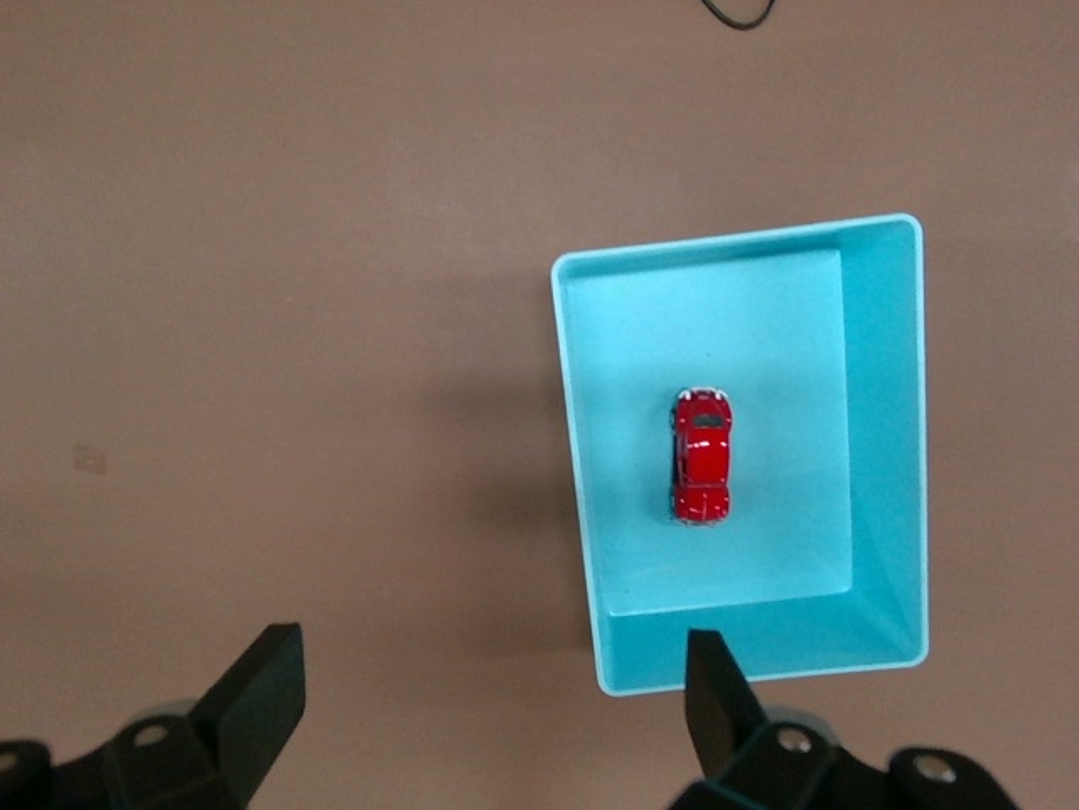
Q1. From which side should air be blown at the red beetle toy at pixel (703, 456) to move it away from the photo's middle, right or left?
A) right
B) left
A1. B)

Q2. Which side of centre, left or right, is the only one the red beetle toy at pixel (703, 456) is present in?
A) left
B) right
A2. B)

